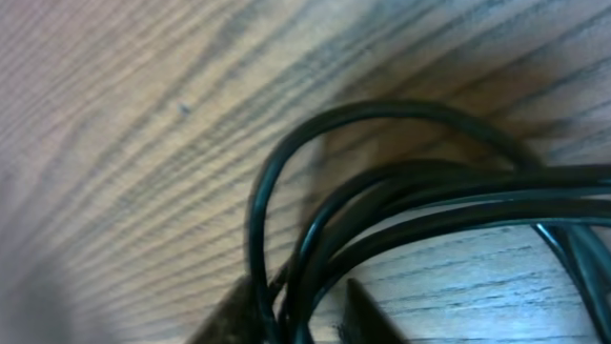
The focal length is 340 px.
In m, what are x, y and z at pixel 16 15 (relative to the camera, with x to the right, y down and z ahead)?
(-0.132, -0.072, 0.155)

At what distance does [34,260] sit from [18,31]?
0.139 meters

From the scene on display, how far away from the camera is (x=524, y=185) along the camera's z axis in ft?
0.285

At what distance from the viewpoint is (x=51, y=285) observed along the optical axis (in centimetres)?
21.5

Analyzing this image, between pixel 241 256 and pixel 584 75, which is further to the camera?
pixel 241 256

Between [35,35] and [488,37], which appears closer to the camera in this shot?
[488,37]

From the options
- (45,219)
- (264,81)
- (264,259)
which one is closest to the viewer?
(264,81)

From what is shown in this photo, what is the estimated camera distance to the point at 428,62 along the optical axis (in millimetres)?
95

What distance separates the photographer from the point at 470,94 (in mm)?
93

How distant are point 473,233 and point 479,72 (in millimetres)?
48

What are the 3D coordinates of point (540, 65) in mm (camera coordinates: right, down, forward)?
(59, -27, 85)

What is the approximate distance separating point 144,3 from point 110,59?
0.030m

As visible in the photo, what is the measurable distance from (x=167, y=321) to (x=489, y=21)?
0.625ft

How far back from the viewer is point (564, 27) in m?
0.081

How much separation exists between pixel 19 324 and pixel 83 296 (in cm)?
9.8

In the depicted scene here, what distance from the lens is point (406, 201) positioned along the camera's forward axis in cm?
10.0

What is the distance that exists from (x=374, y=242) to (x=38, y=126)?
0.579ft

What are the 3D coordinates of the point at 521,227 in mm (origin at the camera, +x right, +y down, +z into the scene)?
(63, 16, 98)

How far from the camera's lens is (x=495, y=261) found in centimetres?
10.3

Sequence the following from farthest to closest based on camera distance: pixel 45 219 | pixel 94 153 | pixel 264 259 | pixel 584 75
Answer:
1. pixel 45 219
2. pixel 94 153
3. pixel 264 259
4. pixel 584 75

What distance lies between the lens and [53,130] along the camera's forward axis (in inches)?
6.66

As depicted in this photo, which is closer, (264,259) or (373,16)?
(373,16)

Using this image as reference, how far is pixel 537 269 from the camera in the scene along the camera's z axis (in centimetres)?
9.9
